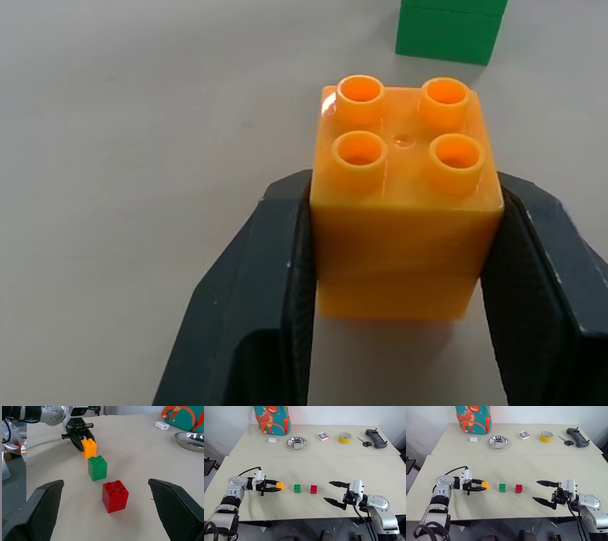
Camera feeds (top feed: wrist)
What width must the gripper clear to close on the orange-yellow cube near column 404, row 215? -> 1.2 inches
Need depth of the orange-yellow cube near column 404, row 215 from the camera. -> 3.0 inches
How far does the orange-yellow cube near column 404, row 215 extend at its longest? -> 1.8 inches
